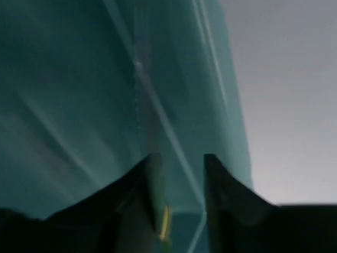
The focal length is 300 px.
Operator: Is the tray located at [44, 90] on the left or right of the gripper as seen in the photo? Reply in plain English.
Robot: The side of the gripper that the tray located at [44, 90] is on is the left.
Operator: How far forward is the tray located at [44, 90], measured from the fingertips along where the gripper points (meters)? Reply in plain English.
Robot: Moving straight along its axis, the tool tip reaches the level of the tray located at [44, 90] after 0.023 meters.
